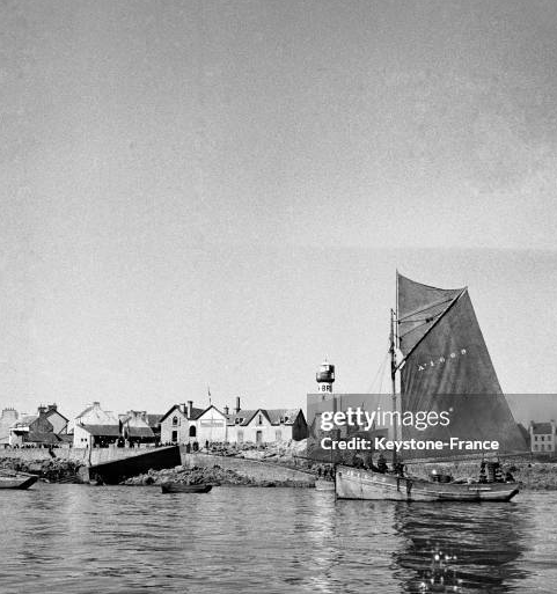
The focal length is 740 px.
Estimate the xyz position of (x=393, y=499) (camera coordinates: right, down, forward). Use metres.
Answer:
(7.16, 12.67, 46.26)

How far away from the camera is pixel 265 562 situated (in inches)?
746

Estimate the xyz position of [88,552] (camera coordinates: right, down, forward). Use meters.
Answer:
(-5.31, 7.16, 20.53)

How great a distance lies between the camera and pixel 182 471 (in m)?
71.2

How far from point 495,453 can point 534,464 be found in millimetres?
37902

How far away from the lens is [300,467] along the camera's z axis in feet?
241

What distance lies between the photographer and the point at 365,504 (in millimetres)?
44973

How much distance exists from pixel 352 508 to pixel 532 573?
950 inches

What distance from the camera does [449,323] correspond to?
149 feet

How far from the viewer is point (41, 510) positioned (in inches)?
1492

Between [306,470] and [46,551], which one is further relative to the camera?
[306,470]

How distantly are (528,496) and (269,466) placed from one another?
23.9 metres

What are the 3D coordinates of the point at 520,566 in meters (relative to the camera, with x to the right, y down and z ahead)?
(6.03, 6.73, 18.48)

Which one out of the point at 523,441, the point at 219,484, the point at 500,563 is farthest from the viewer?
the point at 219,484

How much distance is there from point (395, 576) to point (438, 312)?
102 feet

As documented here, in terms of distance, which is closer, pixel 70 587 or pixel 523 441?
pixel 70 587

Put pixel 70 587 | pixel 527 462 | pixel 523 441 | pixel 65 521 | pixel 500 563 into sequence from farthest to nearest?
pixel 527 462 → pixel 523 441 → pixel 65 521 → pixel 500 563 → pixel 70 587

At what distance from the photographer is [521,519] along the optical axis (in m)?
34.2

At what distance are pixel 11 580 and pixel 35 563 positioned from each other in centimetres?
292

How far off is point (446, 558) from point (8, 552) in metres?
12.0

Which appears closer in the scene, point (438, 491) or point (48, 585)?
point (48, 585)

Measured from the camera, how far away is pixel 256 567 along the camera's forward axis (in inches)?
703

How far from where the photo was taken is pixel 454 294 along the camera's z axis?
45492mm
